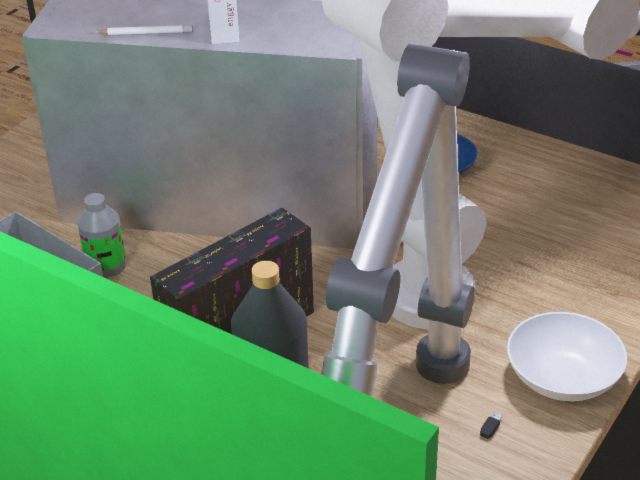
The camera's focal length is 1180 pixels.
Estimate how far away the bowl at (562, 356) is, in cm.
156.3
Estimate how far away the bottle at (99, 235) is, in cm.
174.2
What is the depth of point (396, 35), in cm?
133.6
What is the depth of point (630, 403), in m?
2.305
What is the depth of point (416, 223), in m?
1.594
